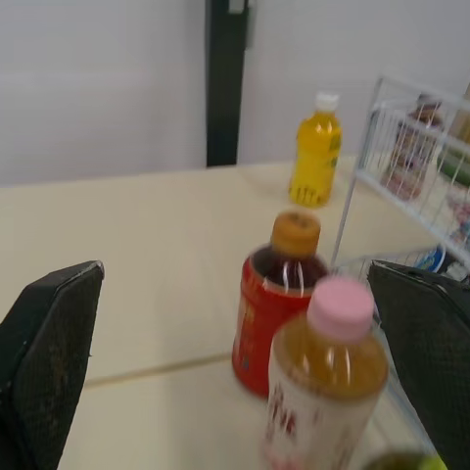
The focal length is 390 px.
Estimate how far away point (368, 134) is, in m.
0.289
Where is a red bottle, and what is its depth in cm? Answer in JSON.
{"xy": [283, 269], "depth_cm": 25.0}
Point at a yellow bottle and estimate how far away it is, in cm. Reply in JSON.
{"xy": [317, 139], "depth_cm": 51.1}
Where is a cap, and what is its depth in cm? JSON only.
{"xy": [340, 313], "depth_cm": 17.8}
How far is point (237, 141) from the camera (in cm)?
80.6
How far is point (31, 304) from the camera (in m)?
0.072
